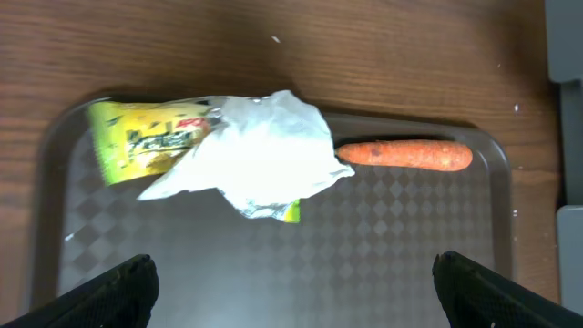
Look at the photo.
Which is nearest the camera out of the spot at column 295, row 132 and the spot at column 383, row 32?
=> The spot at column 295, row 132
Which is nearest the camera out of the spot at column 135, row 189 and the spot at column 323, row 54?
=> The spot at column 135, row 189
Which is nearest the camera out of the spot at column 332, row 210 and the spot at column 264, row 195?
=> The spot at column 264, row 195
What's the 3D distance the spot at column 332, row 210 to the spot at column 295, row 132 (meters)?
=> 0.088 metres
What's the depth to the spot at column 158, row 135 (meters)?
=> 0.196 metres
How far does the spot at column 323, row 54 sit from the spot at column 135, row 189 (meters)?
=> 0.193 metres
